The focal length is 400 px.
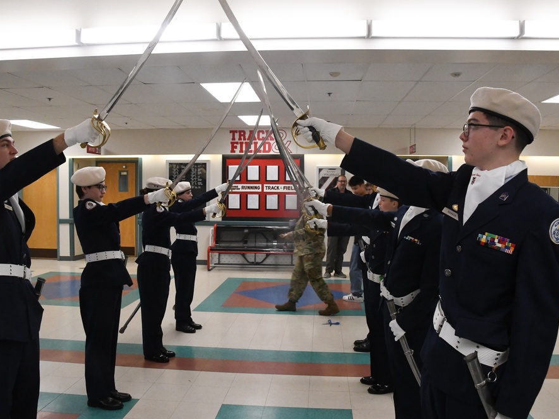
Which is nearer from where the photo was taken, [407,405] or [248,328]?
[407,405]

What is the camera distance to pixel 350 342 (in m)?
4.36

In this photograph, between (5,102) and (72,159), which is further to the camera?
(72,159)

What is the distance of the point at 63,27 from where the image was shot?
13.0 ft

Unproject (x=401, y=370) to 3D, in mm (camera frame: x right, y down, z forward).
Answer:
(683, 900, 2236)

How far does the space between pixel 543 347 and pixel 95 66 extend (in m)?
4.58

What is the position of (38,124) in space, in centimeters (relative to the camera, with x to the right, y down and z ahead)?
(-513, -180, 865)

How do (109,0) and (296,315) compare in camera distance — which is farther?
(296,315)

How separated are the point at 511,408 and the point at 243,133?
8.26 m

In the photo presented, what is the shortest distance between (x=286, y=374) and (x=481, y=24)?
3.53m

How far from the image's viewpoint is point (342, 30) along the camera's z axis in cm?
364

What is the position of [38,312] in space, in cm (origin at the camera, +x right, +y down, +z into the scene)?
(-121, 52, 205)

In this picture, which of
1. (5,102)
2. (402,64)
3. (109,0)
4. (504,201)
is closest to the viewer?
(504,201)

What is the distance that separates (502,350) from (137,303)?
5.35m

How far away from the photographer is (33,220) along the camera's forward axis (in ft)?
7.25

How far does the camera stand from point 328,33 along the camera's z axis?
367 centimetres

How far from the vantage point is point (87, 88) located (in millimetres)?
5511

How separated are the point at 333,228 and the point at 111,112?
18.0ft

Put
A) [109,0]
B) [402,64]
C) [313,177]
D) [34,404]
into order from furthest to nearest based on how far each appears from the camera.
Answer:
[313,177]
[402,64]
[109,0]
[34,404]

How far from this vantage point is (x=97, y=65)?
4265mm

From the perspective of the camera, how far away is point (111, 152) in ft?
30.7

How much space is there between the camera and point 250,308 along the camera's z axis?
5.68 meters

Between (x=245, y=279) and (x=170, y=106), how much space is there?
11.1ft
